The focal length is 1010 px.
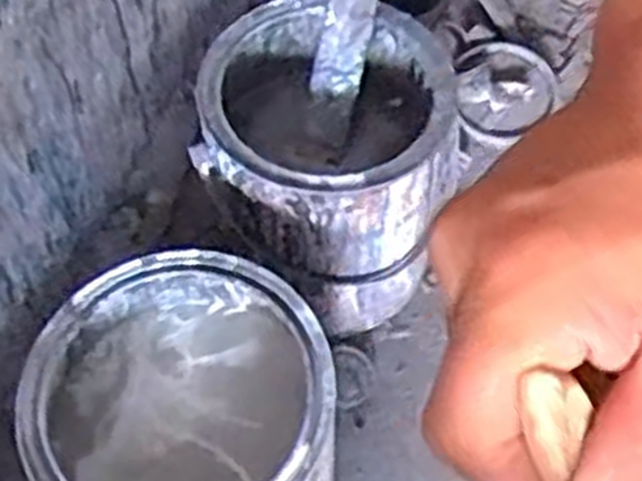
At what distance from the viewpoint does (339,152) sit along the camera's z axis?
71.7 centimetres

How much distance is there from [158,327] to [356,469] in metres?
0.184

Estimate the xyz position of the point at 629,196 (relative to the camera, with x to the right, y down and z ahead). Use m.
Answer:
(0.066, -0.009, 0.215)

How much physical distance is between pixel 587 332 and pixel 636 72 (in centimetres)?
6.7

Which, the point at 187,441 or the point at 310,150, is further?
the point at 310,150

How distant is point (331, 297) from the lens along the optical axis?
0.723m

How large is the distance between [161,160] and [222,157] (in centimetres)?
24.6

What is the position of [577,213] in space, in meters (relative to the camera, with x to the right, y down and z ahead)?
(0.054, -0.006, 0.215)

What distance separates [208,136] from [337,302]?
167 millimetres

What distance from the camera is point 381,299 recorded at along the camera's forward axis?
753 millimetres

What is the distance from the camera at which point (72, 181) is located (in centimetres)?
74.2

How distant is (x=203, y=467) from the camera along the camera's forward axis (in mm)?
593

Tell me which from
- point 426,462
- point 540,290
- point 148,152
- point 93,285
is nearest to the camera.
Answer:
point 540,290

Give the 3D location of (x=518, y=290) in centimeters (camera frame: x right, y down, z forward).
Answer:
(4.1, 1.0, 21.4)

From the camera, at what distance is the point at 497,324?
0.705ft

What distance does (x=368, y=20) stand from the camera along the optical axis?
0.678 metres

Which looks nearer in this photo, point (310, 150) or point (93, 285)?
point (93, 285)

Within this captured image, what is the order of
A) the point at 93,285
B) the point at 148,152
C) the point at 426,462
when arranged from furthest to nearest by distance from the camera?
the point at 148,152 > the point at 426,462 > the point at 93,285

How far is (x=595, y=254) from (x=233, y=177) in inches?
17.04

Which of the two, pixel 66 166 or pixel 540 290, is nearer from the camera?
pixel 540 290

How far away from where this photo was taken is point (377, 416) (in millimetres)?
744

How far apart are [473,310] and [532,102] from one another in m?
0.683

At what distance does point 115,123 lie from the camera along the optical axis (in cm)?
77.5
